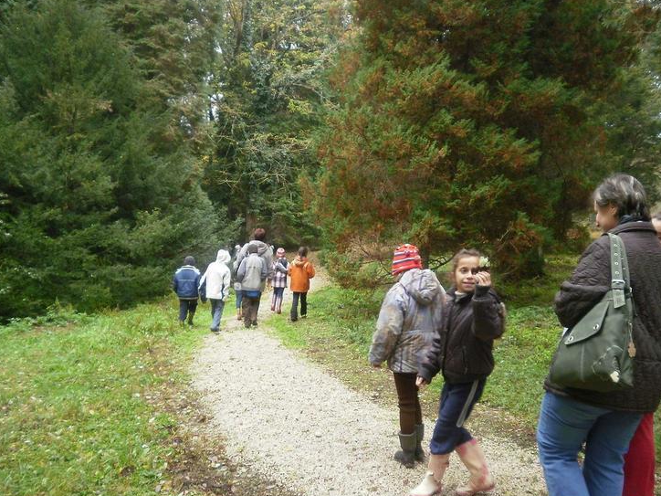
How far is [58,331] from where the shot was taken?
1157 cm

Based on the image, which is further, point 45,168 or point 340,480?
point 45,168

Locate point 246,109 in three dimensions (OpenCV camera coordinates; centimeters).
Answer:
(-446, -734, 2696)

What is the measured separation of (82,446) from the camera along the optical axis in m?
4.97

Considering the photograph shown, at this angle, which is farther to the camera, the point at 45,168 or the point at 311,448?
the point at 45,168

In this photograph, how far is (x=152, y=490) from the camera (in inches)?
161

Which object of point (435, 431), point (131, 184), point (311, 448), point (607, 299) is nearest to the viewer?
point (607, 299)

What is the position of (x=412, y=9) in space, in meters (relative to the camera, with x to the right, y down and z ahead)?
(1.84, -5.31, 11.33)

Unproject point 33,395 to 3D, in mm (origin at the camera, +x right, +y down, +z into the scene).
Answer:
(-3930, 1967, 6602)

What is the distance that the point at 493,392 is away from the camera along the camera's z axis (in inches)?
253

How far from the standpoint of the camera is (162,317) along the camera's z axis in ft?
41.4

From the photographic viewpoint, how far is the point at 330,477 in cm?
427

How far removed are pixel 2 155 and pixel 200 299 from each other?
676 centimetres

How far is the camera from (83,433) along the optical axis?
5332 millimetres

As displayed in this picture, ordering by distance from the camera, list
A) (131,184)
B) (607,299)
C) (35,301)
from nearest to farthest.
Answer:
1. (607,299)
2. (35,301)
3. (131,184)

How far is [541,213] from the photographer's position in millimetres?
11055

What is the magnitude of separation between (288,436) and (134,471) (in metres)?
1.55

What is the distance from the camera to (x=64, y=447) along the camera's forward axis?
4941 mm

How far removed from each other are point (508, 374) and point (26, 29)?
1702 cm

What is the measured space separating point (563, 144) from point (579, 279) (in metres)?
10.3

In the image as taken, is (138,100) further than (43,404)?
Yes

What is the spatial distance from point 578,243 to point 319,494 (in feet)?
38.2

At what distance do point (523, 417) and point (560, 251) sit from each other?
8905 millimetres
